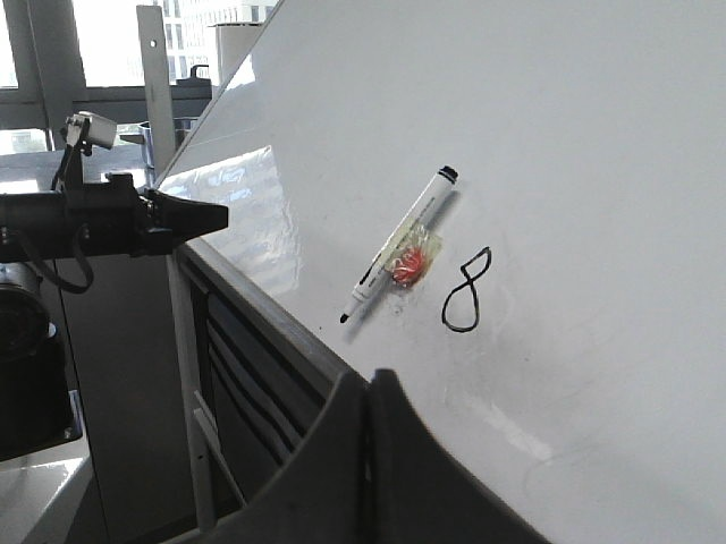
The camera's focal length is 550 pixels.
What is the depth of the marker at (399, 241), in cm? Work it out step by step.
Real size ≈ 14.6 cm
Endpoints: (341, 322), (453, 169)
Apparent size = √((453 - 341)² + (322 - 169)²) = 190 px
Depth = focal length × real size / apparent size = 550 × 14.6 / 190 = 42.3 cm
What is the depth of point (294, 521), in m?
0.064
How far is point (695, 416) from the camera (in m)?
0.244
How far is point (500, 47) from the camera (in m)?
0.452
